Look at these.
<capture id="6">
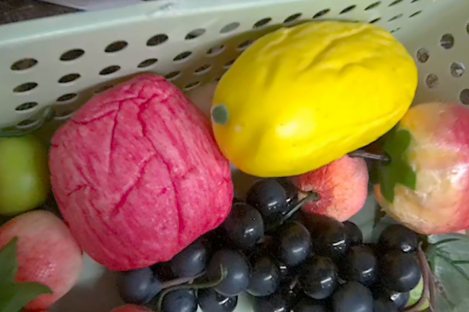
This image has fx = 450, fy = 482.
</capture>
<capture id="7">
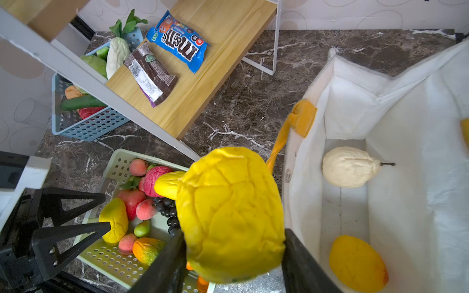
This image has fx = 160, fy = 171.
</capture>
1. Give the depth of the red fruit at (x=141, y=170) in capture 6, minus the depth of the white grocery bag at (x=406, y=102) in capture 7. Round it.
-7 cm
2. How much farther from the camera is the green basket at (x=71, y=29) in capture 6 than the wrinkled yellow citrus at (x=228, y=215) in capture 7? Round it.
6 cm
